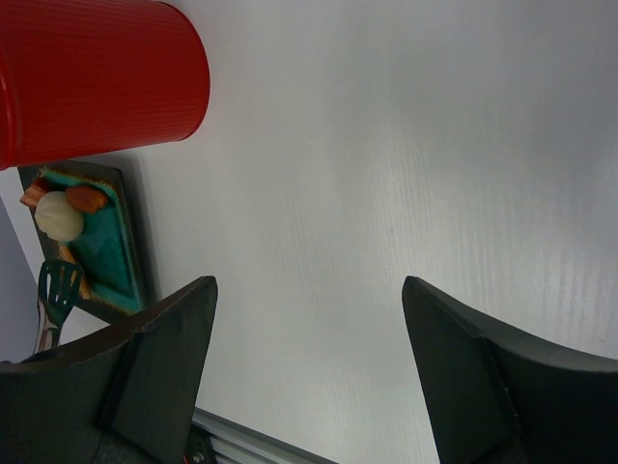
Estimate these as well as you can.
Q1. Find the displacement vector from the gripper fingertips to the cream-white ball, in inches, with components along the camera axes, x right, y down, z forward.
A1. [-11.1, -1.5, 10.7]

